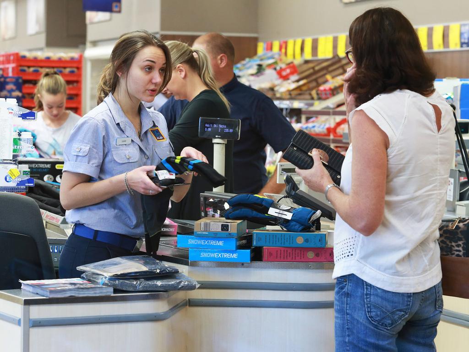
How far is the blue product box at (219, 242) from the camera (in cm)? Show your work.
Edge pixels: (176, 242), (251, 241)
Actual size ≈ 29.2 cm
Size in pixels = √((251 − 176)² + (242 − 241)²) = 75 px
Focal length ≈ 1120 px
Distance = focal length × actual size ÷ size in pixels = 1120 × 29.2 ÷ 75 = 436.1 cm
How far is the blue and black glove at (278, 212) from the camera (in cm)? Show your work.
Edge pixels: (226, 203), (319, 221)
Actual size ≈ 37.7 cm
Size in pixels = √((319 − 226)² + (221 − 203)²) = 95 px
Distance = focal length × actual size ÷ size in pixels = 1120 × 37.7 ÷ 95 = 444.5 cm
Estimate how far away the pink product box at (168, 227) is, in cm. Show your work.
Edge pixels: (168, 218), (168, 236)
Actual size ≈ 8.3 cm
Size in pixels = 236 − 218 = 18 px
Distance = focal length × actual size ÷ size in pixels = 1120 × 8.3 ÷ 18 = 516.4 cm
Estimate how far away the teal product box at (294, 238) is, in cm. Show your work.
Edge pixels: (252, 238), (326, 239)
Actual size ≈ 28.9 cm
Size in pixels = √((326 − 252)² + (239 − 238)²) = 74 px
Distance = focal length × actual size ÷ size in pixels = 1120 × 28.9 ÷ 74 = 437.4 cm
